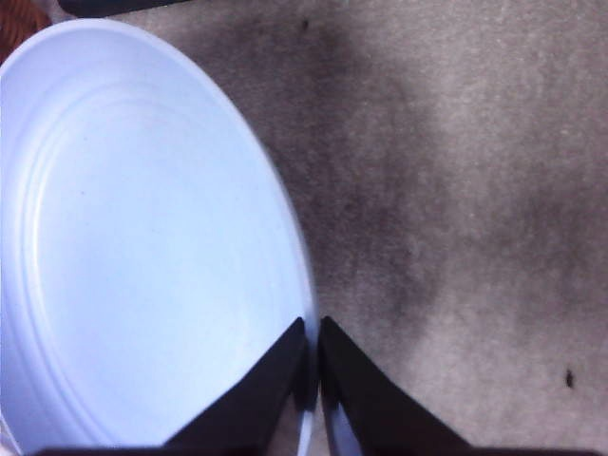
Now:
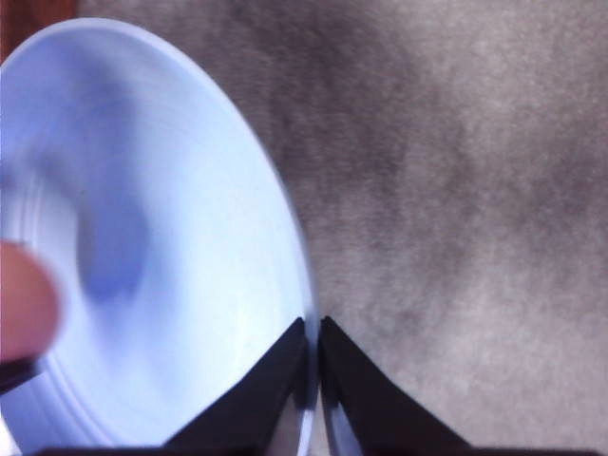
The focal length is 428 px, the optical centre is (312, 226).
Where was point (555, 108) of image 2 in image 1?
[493, 242]
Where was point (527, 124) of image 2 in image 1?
[469, 255]
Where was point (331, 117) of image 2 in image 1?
hidden
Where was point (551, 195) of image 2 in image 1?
[495, 326]
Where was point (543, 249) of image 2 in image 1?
[491, 380]
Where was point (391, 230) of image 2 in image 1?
hidden
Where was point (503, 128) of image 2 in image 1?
[446, 256]
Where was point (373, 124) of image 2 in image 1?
[326, 241]
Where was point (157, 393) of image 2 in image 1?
out of view
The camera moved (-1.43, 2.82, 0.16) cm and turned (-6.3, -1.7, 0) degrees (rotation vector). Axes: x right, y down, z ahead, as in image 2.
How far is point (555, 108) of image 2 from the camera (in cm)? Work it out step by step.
In image 1: (493, 242)
Lens distortion: small
Corrected for the turn = (493, 242) rotated by (6.3, 1.7, 0) degrees = (509, 195)
Parallax in y = 195 − 108 = 87 px
Pixels from centre = 195 − 226 = -31 px
Depth = (focal length × move down − pixels from centre × move ahead) / parallax = (428 × 2.82 − (-31) × 0.16) / 87 = (1206.96 − (-4.96)) / 87 = 1211.92 / 87 = 13.9 cm
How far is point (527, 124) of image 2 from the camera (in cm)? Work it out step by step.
In image 1: (469, 255)
Lens distortion: small
Corrected for the turn = (469, 255) rotated by (6.3, 1.7, 0) degrees = (483, 208)
Parallax in y = 208 − 124 = 84 px
Pixels from centre = 208 − 226 = -18 px
Depth = (focal length × move down − pixels from centre × move ahead) / parallax = (428 × 2.82 − (-18) × 0.16) / 84 = (1206.96 − (-2.88)) / 84 = 1209.84 / 84 = 14.4 cm
